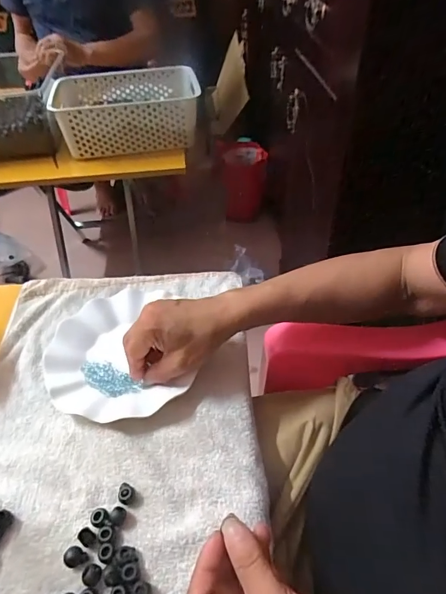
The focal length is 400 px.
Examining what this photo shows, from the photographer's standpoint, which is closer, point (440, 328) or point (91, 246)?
point (440, 328)

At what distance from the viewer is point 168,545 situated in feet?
1.121

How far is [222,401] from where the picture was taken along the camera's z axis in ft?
1.431

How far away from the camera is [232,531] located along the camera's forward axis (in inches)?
11.28

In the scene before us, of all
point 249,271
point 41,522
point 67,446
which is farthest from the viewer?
point 249,271

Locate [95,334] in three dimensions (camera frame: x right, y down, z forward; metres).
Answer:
(-0.163, 0.048, 0.507)

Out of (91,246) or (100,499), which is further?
(91,246)

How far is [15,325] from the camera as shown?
1.712 feet

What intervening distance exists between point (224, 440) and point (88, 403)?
0.150m

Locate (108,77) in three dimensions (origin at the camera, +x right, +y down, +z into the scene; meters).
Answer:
(-0.264, -0.509, 0.921)

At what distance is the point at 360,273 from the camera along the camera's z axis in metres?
0.452

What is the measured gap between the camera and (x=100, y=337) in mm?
506

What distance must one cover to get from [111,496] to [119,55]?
4.518 ft

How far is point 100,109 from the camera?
0.804m

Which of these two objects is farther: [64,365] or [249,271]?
[249,271]

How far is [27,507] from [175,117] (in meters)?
0.744

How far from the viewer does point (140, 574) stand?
0.330 m

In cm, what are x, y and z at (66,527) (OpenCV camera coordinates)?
(-14.1, 20.8, 35.9)

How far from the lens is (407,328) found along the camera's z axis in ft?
1.665

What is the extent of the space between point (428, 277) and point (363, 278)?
66 mm

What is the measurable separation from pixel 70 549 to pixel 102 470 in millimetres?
71

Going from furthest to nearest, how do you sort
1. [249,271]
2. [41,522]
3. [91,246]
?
1. [91,246]
2. [249,271]
3. [41,522]

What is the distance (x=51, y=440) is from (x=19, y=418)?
0.049 meters
